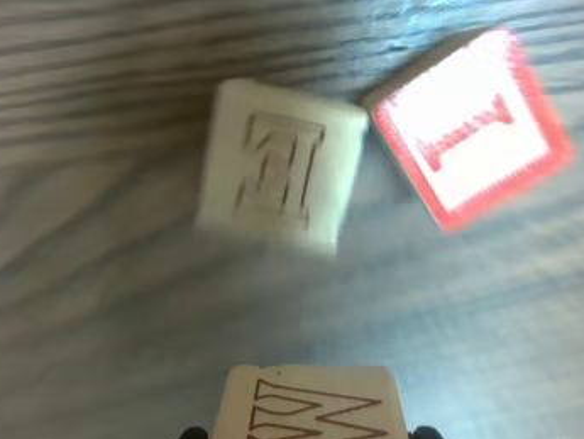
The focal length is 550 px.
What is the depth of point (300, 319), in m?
0.16
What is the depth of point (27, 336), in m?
0.16
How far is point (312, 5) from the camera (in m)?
0.13
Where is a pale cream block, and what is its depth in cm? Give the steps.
Pixel: (286, 134)
Opposite edges: (206, 149), (352, 180)
Size in the image = √((352 - 206)² + (180 - 149)²) = 149 px
Actual size ≈ 3.0 cm
Distance from the camera = focal length × actual size / size in the image = 550 × 3.0 / 149 = 11.1 cm
